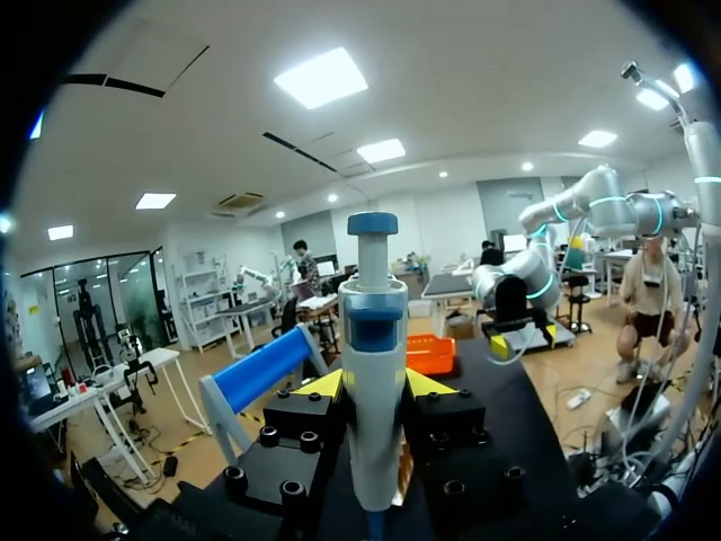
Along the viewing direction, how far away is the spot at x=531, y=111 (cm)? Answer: Roughly 184.3 centimetres.
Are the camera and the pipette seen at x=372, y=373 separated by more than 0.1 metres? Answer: No.
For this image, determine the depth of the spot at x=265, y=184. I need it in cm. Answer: Roughly 340.0 centimetres.
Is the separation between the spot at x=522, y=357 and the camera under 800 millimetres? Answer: No.
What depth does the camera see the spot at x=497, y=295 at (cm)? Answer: Roughly 40.9 centimetres.
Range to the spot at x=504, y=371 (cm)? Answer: Roughly 62.0 centimetres.
